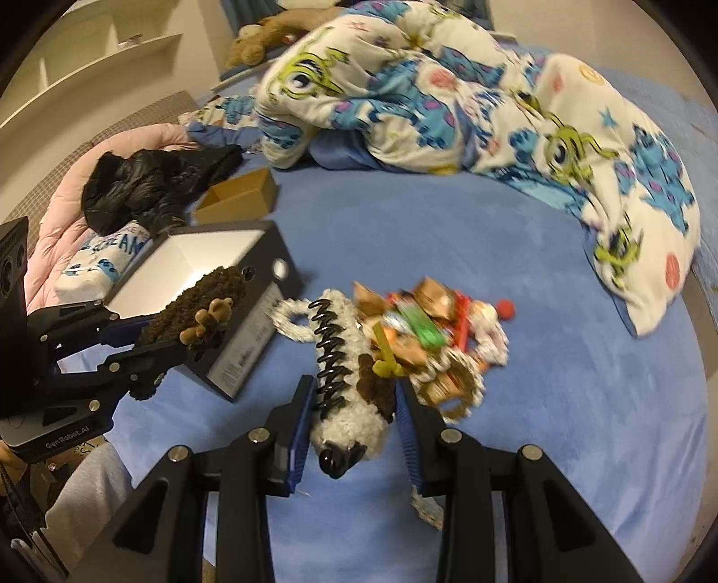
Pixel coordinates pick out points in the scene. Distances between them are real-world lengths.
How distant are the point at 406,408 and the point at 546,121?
680 mm

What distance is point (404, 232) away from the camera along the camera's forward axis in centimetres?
45.4

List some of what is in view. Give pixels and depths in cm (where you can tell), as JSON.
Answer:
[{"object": "black bag", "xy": [148, 179], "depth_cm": 65.8}, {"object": "dark-sided box", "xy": [251, 327], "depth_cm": 31.6}, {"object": "black coil tie", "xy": [330, 354]}]

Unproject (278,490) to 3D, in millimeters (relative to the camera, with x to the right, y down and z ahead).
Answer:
(-21, 51, 63)

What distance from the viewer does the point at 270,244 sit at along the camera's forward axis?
326 millimetres

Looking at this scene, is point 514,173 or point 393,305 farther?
point 514,173

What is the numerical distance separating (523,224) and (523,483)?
18.85 inches

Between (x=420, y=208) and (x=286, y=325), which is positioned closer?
(x=286, y=325)

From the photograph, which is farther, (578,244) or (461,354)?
(578,244)

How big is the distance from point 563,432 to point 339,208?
1.810ft

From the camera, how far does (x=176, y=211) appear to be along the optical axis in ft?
2.259

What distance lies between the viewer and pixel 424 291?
29.4cm

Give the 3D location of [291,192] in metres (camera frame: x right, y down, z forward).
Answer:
(-0.169, -0.320, 0.690)

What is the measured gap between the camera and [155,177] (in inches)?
26.55

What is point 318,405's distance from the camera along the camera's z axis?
0.105m

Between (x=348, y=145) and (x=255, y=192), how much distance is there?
275 mm

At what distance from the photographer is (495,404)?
0.771ft

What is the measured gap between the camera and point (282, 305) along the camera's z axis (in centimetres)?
34.8
